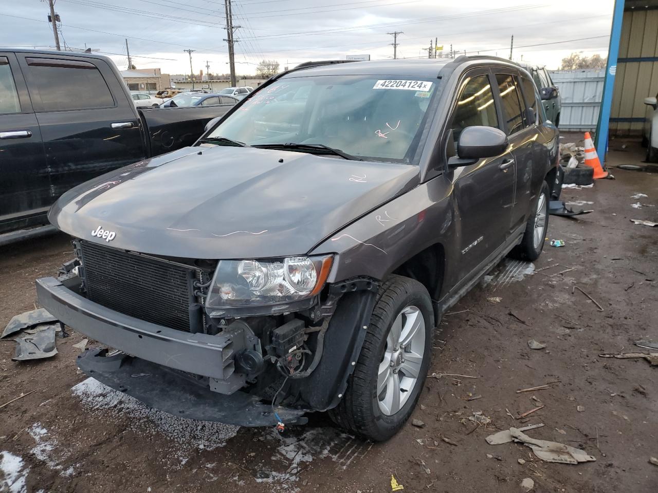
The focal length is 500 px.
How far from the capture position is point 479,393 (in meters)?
3.13

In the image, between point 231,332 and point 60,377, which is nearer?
point 231,332

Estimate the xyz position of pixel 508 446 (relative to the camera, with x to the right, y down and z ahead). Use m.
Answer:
(0.95, 1.06, 2.67)

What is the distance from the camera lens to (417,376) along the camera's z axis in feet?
9.39

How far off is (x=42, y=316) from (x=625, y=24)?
1735cm

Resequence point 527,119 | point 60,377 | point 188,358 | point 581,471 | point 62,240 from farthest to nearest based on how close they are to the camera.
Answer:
point 62,240 > point 527,119 > point 60,377 > point 581,471 > point 188,358

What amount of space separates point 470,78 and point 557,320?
6.87ft

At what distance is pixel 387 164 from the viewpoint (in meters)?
2.75

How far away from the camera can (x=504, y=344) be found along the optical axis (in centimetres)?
375

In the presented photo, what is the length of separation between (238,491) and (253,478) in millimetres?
103

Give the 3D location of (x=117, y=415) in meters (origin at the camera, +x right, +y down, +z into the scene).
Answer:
(-1.20, 0.96, 2.87)

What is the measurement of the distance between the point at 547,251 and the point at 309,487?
14.8ft

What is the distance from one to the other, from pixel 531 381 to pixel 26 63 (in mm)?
5444

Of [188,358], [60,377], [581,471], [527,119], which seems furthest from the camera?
[527,119]

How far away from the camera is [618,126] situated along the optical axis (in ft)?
53.2

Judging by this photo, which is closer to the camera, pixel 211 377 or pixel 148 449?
pixel 211 377

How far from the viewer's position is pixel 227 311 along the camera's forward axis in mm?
2047

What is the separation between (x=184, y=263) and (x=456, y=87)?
2059 millimetres

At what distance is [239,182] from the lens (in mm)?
2529

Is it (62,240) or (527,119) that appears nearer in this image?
(527,119)

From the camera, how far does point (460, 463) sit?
2.54 metres

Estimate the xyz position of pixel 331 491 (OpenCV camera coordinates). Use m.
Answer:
(0.01, 1.14, 2.34)

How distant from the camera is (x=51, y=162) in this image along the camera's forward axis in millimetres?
5156
